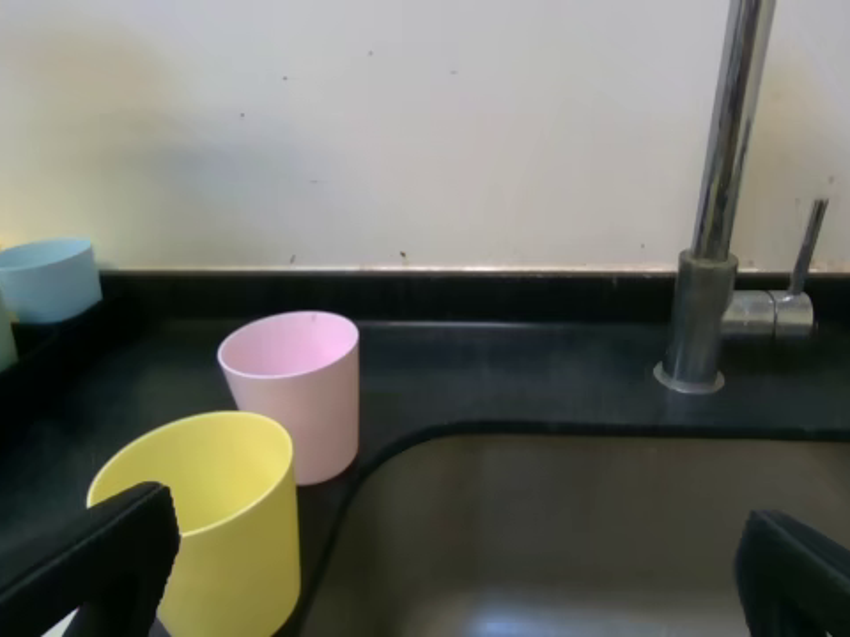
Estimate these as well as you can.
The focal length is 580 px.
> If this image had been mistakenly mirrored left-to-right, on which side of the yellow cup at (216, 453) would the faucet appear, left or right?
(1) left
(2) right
1
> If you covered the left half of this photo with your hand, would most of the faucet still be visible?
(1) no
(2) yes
2
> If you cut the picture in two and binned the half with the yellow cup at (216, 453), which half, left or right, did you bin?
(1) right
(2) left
2
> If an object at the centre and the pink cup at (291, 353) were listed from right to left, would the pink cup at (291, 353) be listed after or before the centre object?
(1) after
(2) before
1
